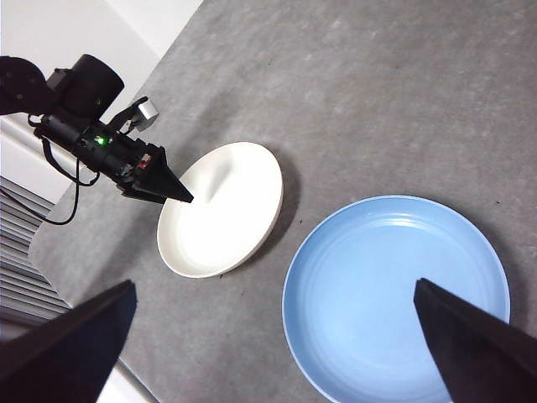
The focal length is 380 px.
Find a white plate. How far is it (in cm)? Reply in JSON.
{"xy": [221, 210], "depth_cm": 52.3}
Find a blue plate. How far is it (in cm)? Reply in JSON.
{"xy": [394, 294], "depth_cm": 35.5}
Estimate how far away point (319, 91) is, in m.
0.550
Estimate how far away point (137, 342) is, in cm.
48.9
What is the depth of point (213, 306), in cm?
45.6
